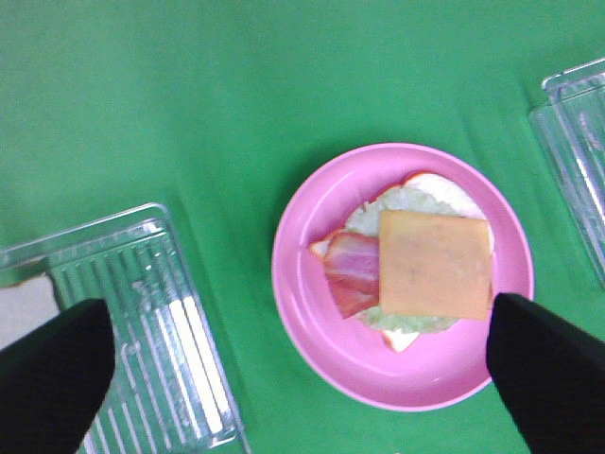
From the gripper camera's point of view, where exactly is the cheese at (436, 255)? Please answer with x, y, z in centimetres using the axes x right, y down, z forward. (10.6, 3.9, 36.4)
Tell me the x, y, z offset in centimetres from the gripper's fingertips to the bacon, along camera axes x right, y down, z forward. (3.9, 1.6, 23.6)
